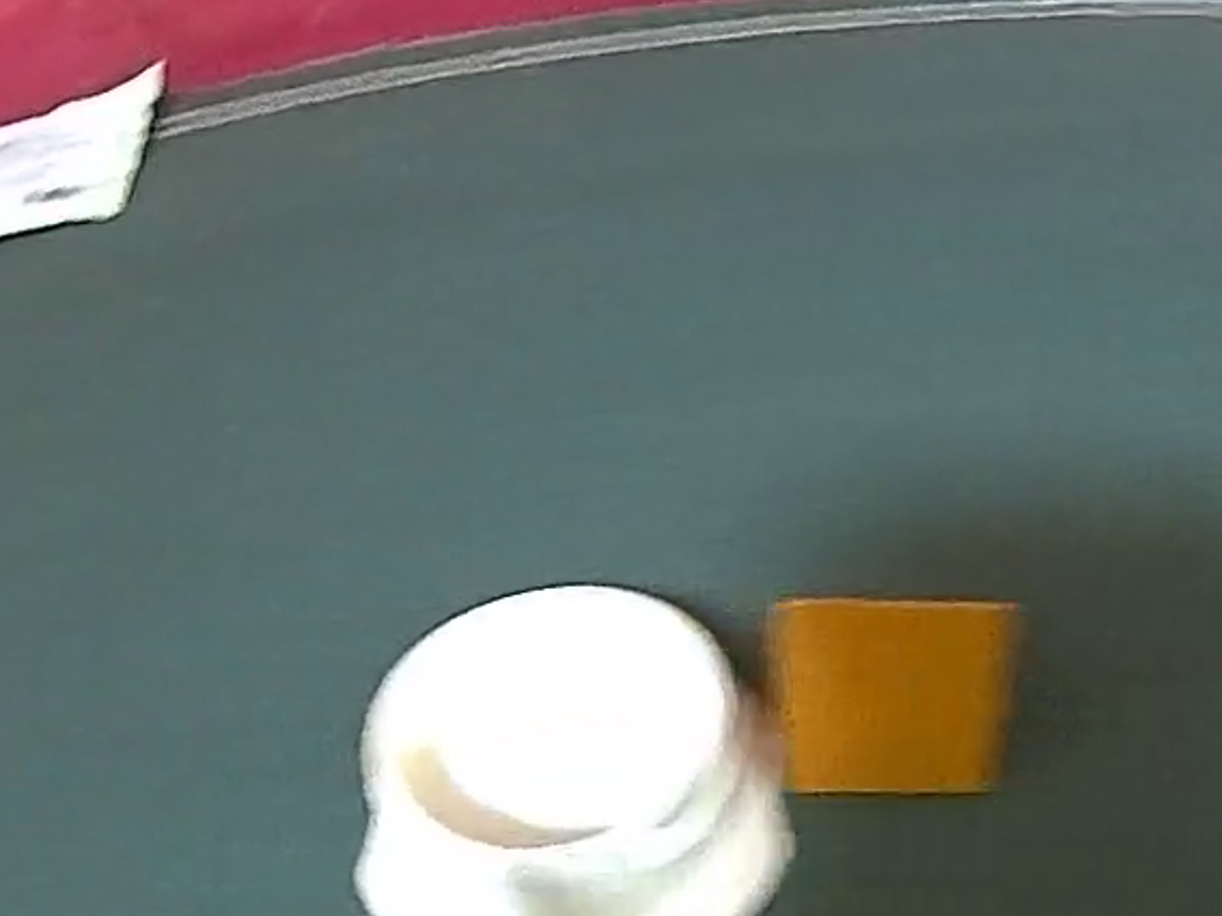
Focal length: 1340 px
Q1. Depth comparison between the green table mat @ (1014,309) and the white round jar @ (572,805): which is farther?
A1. the green table mat

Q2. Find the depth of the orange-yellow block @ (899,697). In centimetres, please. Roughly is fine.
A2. 18 centimetres

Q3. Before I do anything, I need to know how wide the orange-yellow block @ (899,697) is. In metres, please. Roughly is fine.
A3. 0.03 metres

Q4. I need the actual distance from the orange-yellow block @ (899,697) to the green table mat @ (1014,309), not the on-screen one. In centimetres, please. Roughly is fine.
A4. 14 centimetres

